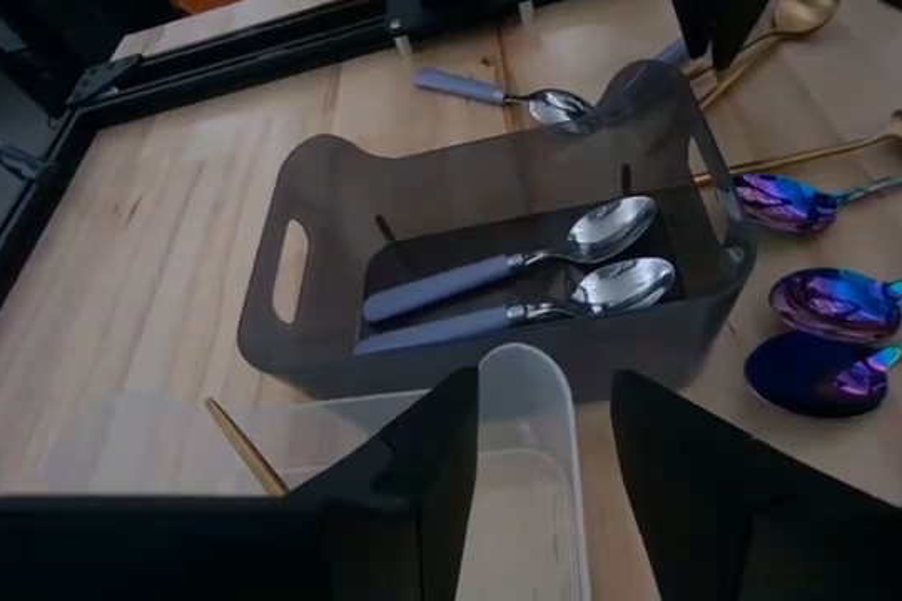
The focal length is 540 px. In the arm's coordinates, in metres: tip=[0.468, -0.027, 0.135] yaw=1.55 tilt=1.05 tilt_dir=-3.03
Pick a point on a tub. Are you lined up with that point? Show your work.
Tub: pixel (528, 384)
Going straight down, the gripper lands at: (611, 563)
Error right in the picture ≈ -0.020 m
Error up in the picture ≈ 0.051 m
Picture right, in the arm's axes = (cos(yaw), sin(yaw)) = (cos(1.55), sin(1.55)) = (0.021, 1.000)
Picture up, in the arm's axes = (-sin(yaw), cos(yaw)) = (-1.000, 0.021)
Move = error right × picture right + error up × picture up = -0.020 × (0.021, 1.000) + 0.051 × (-1.000, 0.021) = (-0.051, -0.019) m
New position = tip + move = (0.468, -0.027) + (-0.051, -0.019) = (0.417, -0.046) m
Distance to move = √((-0.051)² + (-0.019)²) = 0.054 m
Lined up (within 0.02 m)? 0.054 ≥ 0.02, so no
